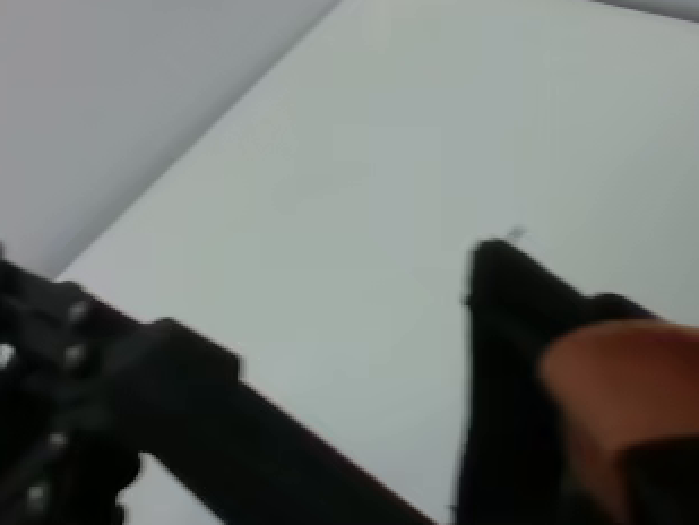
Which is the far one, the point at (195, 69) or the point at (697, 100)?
the point at (195, 69)
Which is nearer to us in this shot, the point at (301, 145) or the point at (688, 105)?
the point at (688, 105)
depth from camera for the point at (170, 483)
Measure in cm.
60 centimeters
